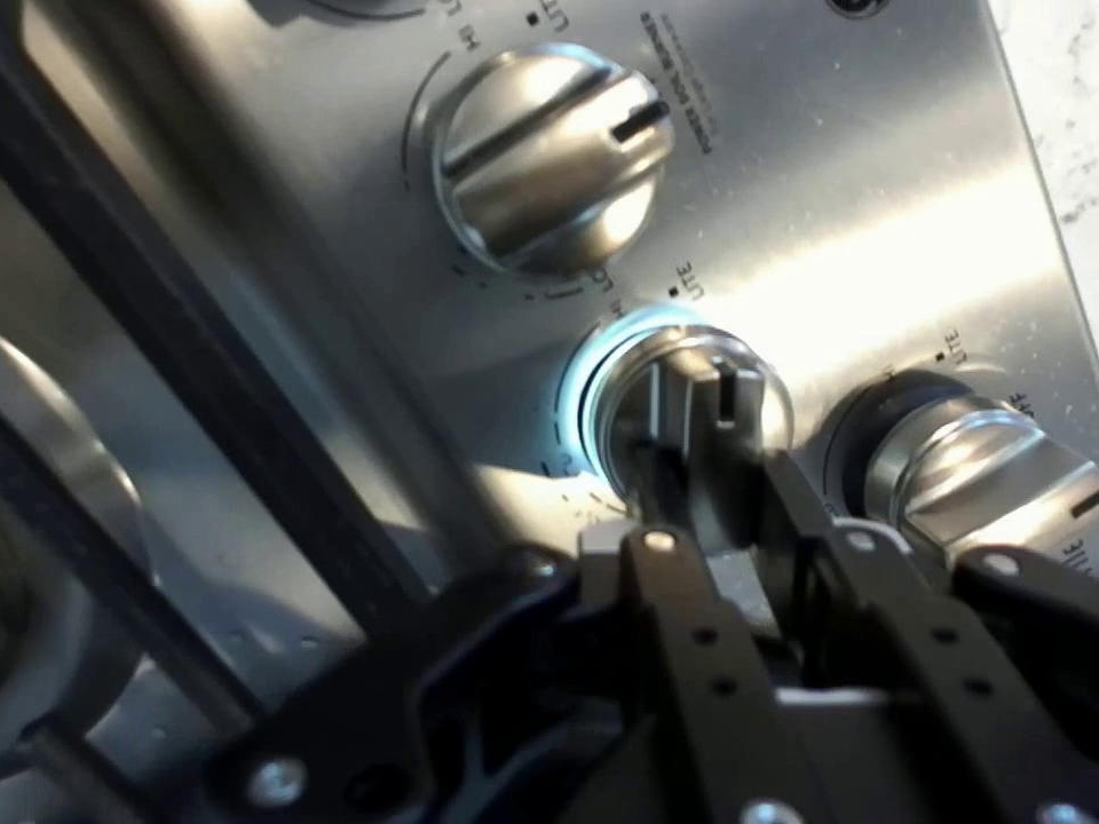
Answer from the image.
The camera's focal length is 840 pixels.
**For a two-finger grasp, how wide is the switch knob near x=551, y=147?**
About 4.1 cm.

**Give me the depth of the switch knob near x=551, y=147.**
About 13.6 cm.

